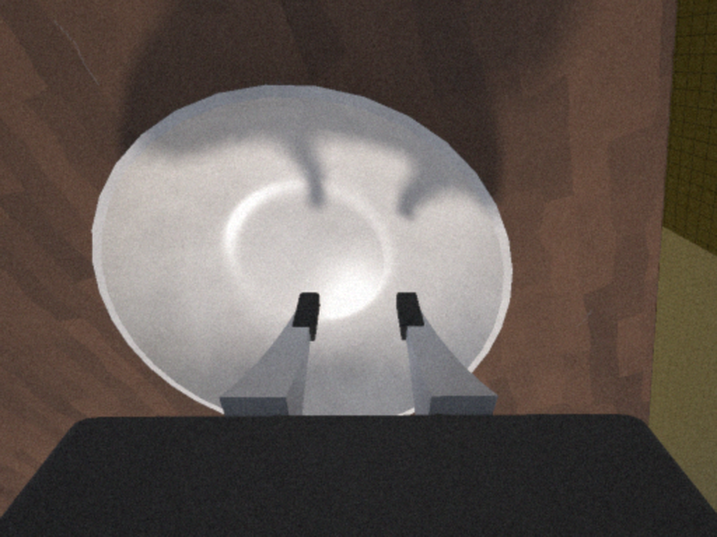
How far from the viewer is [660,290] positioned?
119.1 centimetres

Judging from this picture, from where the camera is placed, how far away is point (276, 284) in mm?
169

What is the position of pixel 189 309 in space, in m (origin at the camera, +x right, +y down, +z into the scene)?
(-0.078, 0.019, 0.160)

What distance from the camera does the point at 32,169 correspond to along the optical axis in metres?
0.14

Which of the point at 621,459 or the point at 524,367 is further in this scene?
the point at 524,367

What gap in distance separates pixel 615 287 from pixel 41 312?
0.30m

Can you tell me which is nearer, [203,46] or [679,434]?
[203,46]

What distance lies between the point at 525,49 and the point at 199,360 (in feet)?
0.61

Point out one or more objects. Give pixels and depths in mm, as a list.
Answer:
- bowl (287, 227): 153 mm

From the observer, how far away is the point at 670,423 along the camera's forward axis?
1.57 m

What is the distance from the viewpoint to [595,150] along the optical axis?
0.14 metres

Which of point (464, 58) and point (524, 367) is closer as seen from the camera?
point (464, 58)

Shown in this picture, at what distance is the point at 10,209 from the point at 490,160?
0.21 metres

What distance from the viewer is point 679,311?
4.061 ft

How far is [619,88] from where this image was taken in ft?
0.42

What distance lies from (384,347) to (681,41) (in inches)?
27.68

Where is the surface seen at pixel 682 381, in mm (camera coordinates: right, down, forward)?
(1336, 465, 1426)

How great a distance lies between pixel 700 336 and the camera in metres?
1.30
